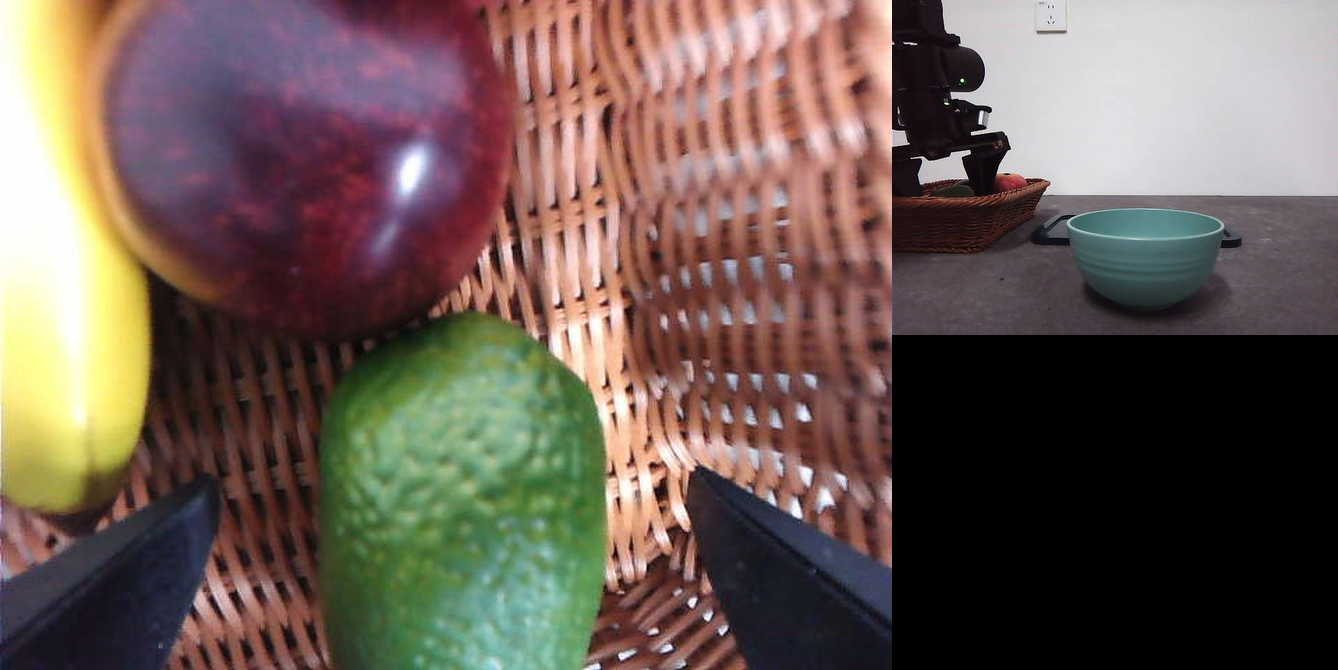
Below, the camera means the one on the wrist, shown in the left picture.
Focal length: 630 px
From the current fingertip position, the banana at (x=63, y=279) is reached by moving 3 inches left, 2 inches up and 0 inches back.
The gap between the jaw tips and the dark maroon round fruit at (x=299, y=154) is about 3 inches.
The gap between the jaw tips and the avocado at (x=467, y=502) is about 1 inch.
